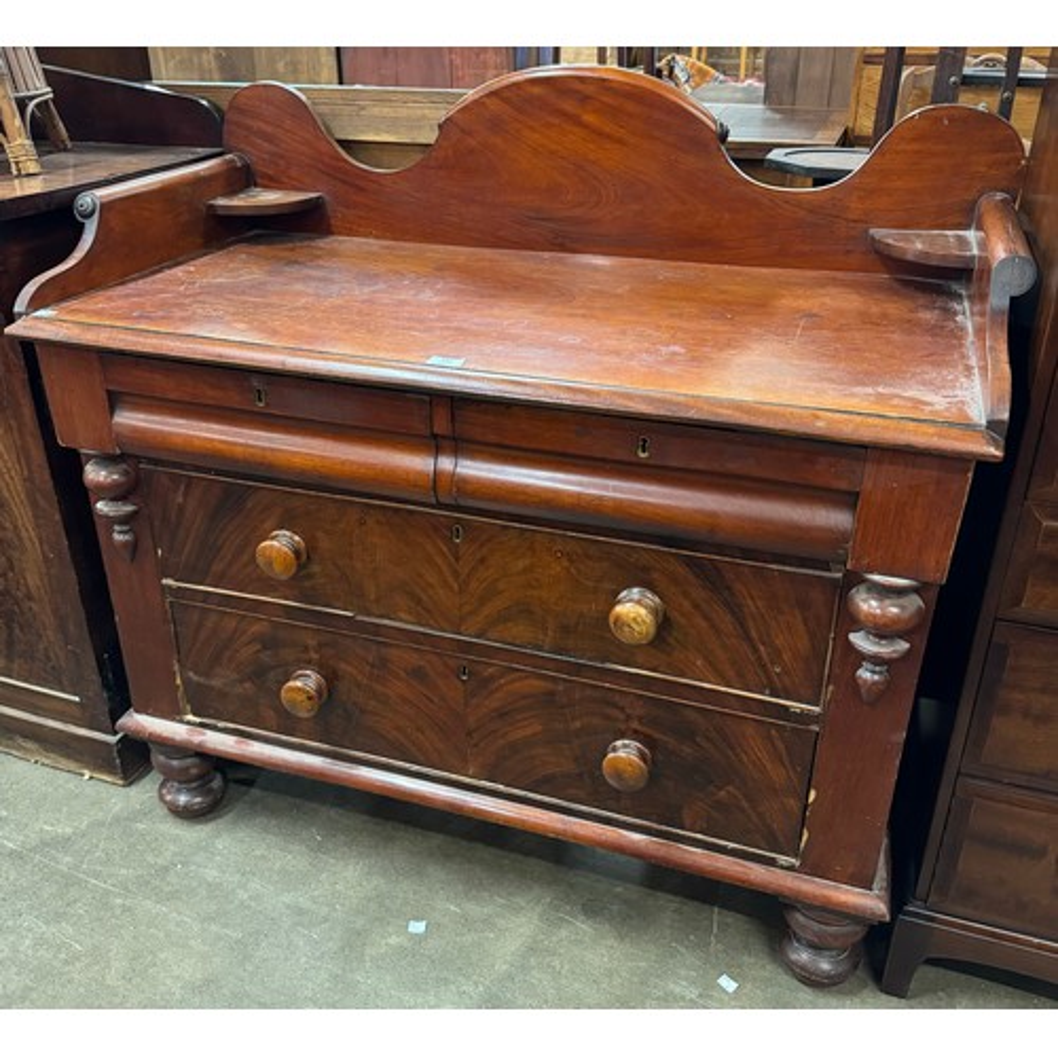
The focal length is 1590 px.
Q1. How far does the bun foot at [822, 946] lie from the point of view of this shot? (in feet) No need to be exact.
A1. 7

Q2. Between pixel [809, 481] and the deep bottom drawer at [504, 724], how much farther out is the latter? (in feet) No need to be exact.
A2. 1

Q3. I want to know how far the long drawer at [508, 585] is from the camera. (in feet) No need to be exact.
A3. 7

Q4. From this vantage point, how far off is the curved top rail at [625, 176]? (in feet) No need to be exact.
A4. 8

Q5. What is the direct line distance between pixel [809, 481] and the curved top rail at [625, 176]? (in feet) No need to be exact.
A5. 2

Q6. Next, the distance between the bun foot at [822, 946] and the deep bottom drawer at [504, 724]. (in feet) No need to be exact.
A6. 2

